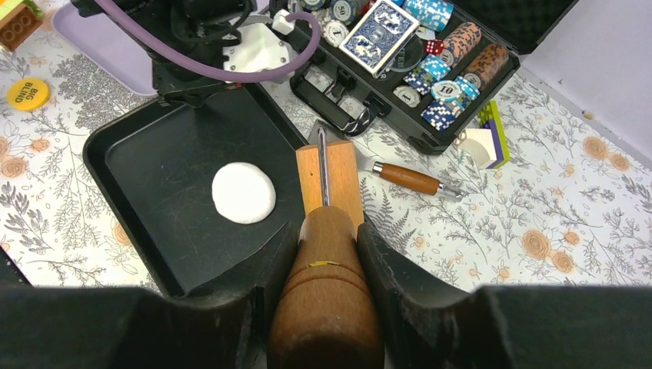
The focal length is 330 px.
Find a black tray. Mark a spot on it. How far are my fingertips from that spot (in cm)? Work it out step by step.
Where the fingertips would meet: at (327, 229), depth ≈ 14.9 cm
Black tray: at (157, 153), depth ≈ 44.2 cm
Forward = object depth - fingertip depth = 44.2 - 14.9 = 29.3 cm
Right of the fingertips ≈ -22.9 cm
Down from the fingertips ≈ -6.5 cm
Distance = √(forward² + right² + down²) = √(29.3² + (-22.9)² + (-6.5)²) = 37.8 cm
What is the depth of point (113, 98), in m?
0.464
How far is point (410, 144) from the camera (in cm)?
47.0
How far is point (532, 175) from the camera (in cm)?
48.3
